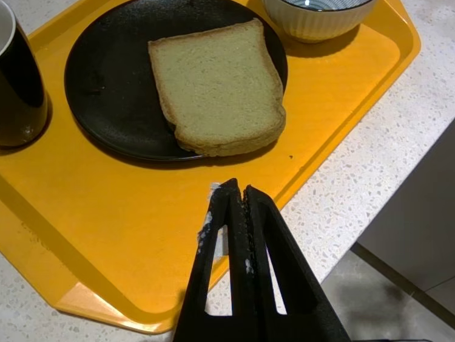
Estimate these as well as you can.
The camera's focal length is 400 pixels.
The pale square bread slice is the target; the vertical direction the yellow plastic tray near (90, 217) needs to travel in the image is up.
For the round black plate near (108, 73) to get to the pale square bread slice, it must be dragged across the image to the right.
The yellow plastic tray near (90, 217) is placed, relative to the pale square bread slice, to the left in this shot.
